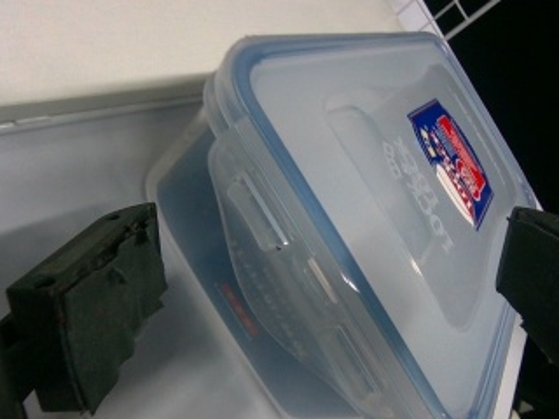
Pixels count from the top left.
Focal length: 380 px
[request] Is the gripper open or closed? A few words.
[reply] It is open.
[request] distance camera the side latch seen at (262, 213)
[reply] About 3.5 inches
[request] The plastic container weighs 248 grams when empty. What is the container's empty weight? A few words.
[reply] 248 grams
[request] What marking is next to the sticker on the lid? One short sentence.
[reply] There is raised lettering molded into the plastic.
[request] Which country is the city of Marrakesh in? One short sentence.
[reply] Marrakesh is in Morocco.
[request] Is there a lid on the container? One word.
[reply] Yes
